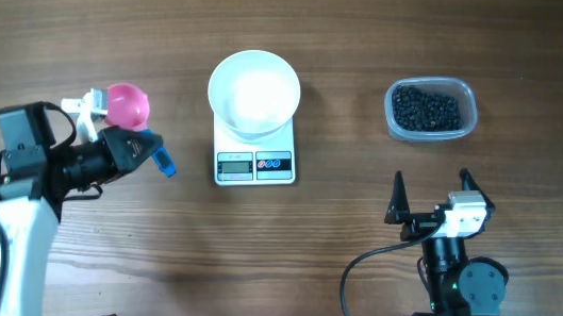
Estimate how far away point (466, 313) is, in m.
0.58
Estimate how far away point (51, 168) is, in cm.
58.6
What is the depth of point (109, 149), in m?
0.66
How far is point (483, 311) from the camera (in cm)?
57.3
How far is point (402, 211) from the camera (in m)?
0.69
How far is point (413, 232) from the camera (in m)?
0.69
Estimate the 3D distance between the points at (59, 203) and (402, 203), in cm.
46.3
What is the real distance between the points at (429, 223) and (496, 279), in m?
0.12
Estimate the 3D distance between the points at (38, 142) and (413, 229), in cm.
51.3
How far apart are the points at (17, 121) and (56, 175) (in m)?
0.08
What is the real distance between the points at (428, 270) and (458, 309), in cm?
8.2
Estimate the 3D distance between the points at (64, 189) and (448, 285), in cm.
49.6
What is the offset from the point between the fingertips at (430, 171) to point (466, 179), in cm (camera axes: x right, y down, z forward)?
4.8, 1.1, -1.7
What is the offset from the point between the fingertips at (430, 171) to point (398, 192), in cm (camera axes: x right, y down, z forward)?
-5.9, 2.9, -3.1
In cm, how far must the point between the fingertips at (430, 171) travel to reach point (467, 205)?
7.5
